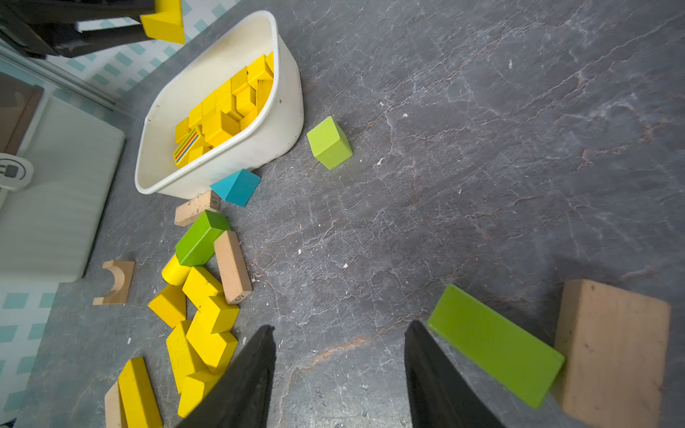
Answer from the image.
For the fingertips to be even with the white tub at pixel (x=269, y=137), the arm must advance 8 inches.
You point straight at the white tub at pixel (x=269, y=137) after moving 3 inches to the left and 1 inch up.
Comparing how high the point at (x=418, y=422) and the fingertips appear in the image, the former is lower.
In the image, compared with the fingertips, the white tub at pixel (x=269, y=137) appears higher.
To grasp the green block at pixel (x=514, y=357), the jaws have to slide right.
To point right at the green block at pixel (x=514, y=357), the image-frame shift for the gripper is down.
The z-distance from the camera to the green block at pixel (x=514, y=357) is 5 inches.
